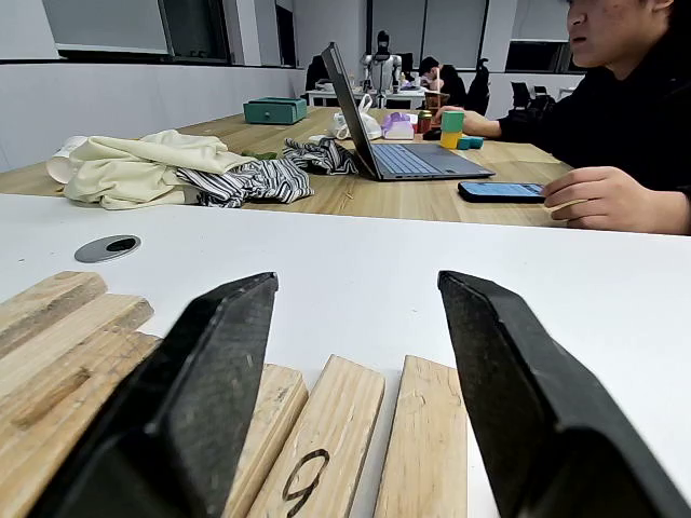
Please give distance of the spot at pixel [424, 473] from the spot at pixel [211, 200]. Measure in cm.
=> roughly 48.5 centimetres
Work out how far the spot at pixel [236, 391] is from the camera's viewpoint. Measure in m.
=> roughly 0.072 metres
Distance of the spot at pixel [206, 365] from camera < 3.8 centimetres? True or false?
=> false
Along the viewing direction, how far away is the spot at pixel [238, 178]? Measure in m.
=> roughly 0.524 metres
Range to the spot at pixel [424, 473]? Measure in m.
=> roughly 0.139 metres
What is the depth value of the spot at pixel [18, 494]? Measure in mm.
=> roughly 133 millimetres
